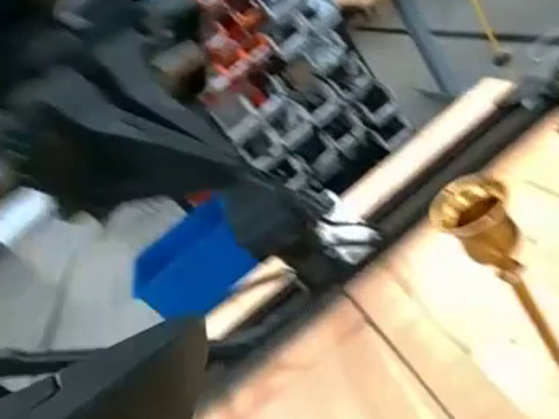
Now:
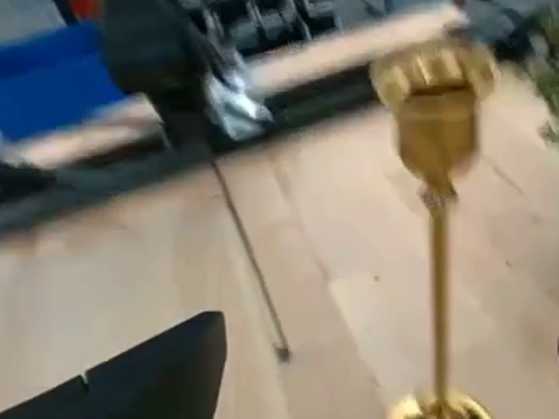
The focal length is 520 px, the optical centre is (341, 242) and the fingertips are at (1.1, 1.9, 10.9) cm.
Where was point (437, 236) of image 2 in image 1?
[524, 300]
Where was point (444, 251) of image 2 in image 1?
[535, 309]
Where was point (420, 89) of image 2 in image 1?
[463, 211]
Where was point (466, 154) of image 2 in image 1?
[515, 239]
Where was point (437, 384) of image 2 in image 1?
out of view
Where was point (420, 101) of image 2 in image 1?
[468, 227]
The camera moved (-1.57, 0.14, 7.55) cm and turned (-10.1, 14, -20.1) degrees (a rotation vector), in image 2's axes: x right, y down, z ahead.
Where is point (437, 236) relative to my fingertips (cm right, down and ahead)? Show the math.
In image 1: (524, 300)
Lens distortion: small
With the camera's turn undone = (524, 300) rotated by (10.1, -14, 20.1) degrees = (378, 243)
Shift in x = 378 − 437 = -59 px
Pixels from centre = 378 − 341 = 37 px
Depth = (focal length × move right − pixels from centre × move ahead) ÷ shift = (520 × (-1.57) − 37 × 7.55) ÷ (-59) = (-816.4 − 279.35) ÷ (-59) = -1095.75 ÷ (-59) = 18.6 cm
Right of the camera = (x − centre x) × depth ÷ focal length = (437 − 341) × 18.6 ÷ 520 = 3.4 cm
Down from the camera = (y − centre y) × depth ÷ focal length = (236 − 242) × 18.6 ÷ 520 = -0.2 cm
From the fingertips = (right, down, depth) − fingertips = (3.4, -0.2, 18.6) − (1.1, 1.9, 10.9) = (2.3, -2.1, 7.7) cm
Between the fingers? no
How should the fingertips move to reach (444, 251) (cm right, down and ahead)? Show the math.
In image 1: (535, 309)
Lens distortion: small
With the camera's turn undone = (535, 309) rotated by (10.1, -14, 20.1) degrees = (384, 254)
Shift in x = 384 − 444 = -60 px
Pixels from centre = 384 − 341 = 43 px
Depth = (focal length × move right − pixels from centre × move ahead) ÷ shift = (520 × (-1.57) − 43 × 7.55) ÷ (-60) = (-816.4 − 324.65) ÷ (-60) = -1141.05 ÷ (-60) = 19.0 cm
Right of the camera = (x − centre x) × depth ÷ focal length = (444 − 341) × 19.0 ÷ 520 = 3.8 cm
Down from the camera = (y − centre y) × depth ÷ focal length = (251 − 242) × 19.0 ÷ 520 = 0.3 cm
From the fingertips = (right, down, depth) − fingertips = (3.8, 0.3, 19.0) − (1.1, 1.9, 10.9) = (2.7, -1.6, 8.1) cm
Between the fingers? no
